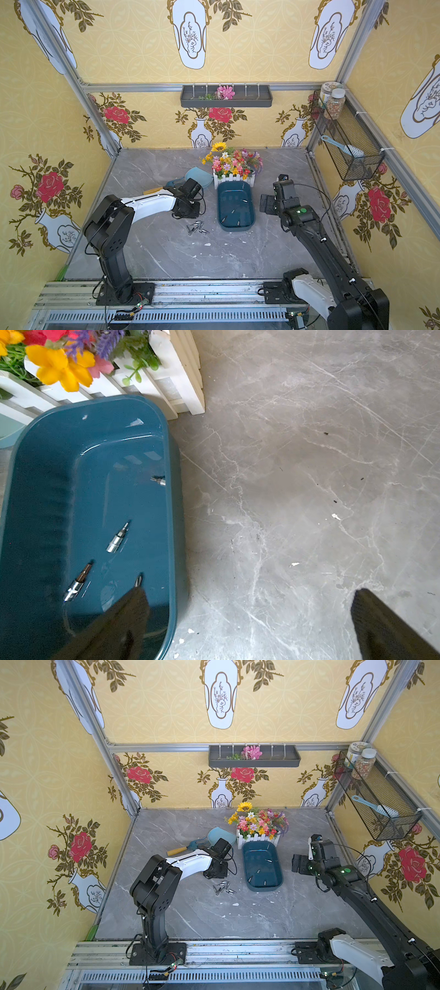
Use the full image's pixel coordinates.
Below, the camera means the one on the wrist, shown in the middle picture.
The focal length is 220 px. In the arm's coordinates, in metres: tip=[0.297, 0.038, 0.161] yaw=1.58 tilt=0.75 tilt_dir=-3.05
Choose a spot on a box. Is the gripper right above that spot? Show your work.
Box: at (174, 515)
Spot straight below the gripper: (257, 565)
Error right in the image: about -0.075 m
Error up in the image: about 0.045 m
Image right, in the arm's axes = (cos(yaw), sin(yaw)) = (cos(1.58), sin(1.58)) = (-0.009, 1.000)
Image up, in the arm's axes = (-sin(yaw), cos(yaw)) = (-1.000, -0.009)
Move = error right * image right + error up * image up = -0.075 * (-0.009, 1.000) + 0.045 * (-1.000, -0.009) = (-0.044, -0.075) m
Target = tip + move = (0.297, 0.038) + (-0.044, -0.075) = (0.253, -0.037) m
Distance to move = sqrt((-0.044)^2 + (-0.075)^2) = 0.087 m
Lined up (within 0.02 m)? 0.087 >= 0.02, so no
